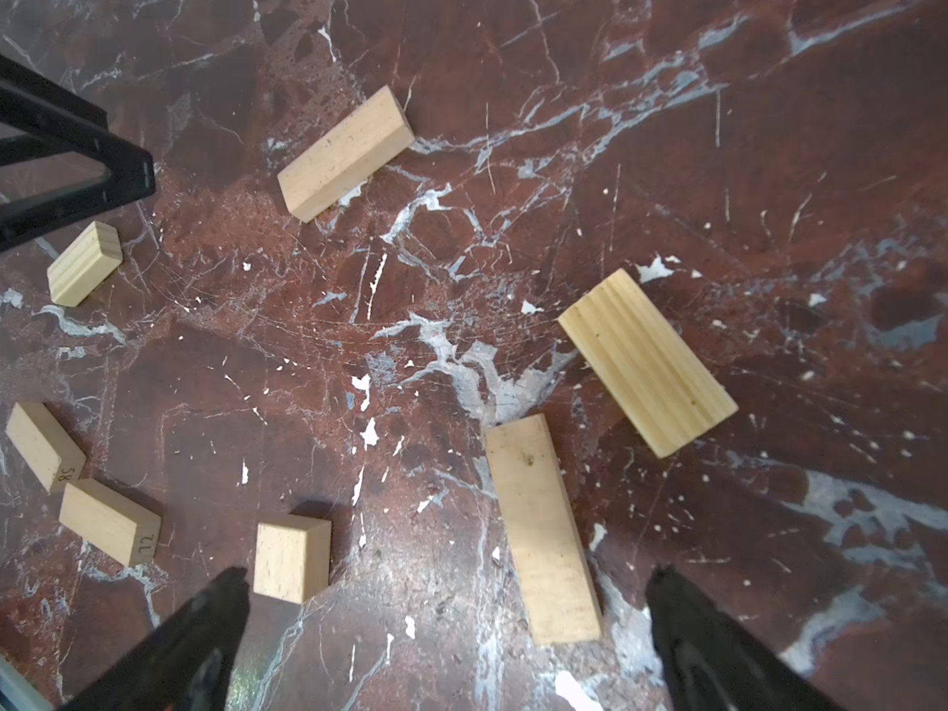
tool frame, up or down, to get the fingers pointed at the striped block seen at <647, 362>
Up
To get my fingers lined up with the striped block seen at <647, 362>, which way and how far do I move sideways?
Right: 75 millimetres
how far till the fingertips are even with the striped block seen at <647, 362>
65 millimetres
